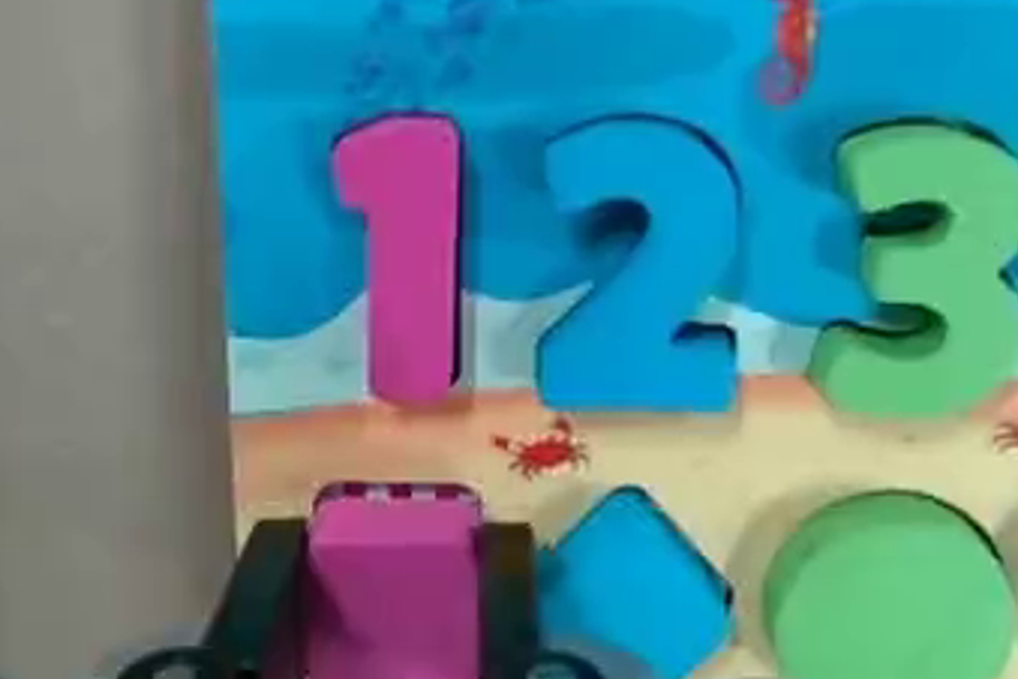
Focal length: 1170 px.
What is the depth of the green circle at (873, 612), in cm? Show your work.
Physical size ≈ 3.4 cm
Edges: (764, 612), (1013, 612)
Size in the image = 1013 - 764 = 249 px
Depth = focal length × physical size / size in the image = 1170 × 3.4 / 249 = 16.0 cm
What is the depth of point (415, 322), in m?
0.156
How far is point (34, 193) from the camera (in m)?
0.166
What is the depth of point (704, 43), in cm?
15.0
